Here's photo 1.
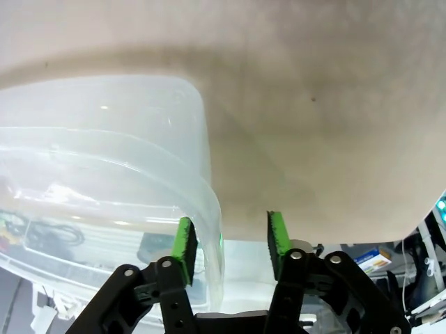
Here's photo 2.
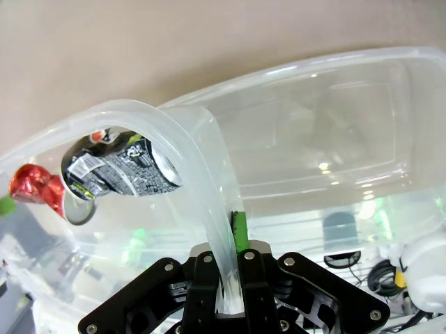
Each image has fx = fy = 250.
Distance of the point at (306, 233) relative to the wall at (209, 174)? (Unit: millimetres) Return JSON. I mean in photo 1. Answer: {"answer_mm": 128}
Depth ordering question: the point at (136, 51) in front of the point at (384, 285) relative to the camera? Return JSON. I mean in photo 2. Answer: {"answer": true}
